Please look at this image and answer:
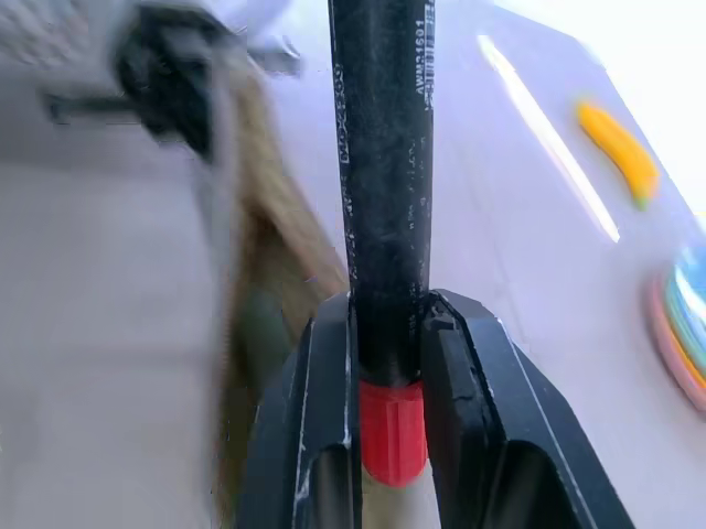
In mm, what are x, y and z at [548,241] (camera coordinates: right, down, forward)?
(191, -22, 411)

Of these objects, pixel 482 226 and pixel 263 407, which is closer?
pixel 263 407

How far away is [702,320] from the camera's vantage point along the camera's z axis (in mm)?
374

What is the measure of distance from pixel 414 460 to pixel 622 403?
0.313 m

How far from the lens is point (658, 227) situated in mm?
516

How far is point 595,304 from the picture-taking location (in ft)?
1.270

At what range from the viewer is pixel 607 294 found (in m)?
0.402

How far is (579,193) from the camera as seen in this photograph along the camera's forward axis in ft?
1.592

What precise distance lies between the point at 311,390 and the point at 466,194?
1.185 ft

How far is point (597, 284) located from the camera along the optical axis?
1.328 ft

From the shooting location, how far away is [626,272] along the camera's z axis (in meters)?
0.434

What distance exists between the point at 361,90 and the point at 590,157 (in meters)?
0.569

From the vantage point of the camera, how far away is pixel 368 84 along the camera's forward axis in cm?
7.2

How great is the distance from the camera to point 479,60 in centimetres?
55.4

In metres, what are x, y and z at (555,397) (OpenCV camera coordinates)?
(0.030, 0.019, 0.063)

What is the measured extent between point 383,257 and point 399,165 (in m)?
0.017

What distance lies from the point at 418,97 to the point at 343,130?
0.046 feet

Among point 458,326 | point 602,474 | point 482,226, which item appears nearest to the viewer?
point 602,474

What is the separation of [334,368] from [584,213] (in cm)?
48.0

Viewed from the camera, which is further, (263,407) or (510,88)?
(510,88)

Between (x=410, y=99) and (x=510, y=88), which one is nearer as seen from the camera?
(x=410, y=99)

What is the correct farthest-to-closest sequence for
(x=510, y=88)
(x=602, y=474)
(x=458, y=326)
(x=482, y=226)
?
(x=510, y=88)
(x=482, y=226)
(x=458, y=326)
(x=602, y=474)

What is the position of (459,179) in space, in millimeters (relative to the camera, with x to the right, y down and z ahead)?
(105, -80, 405)
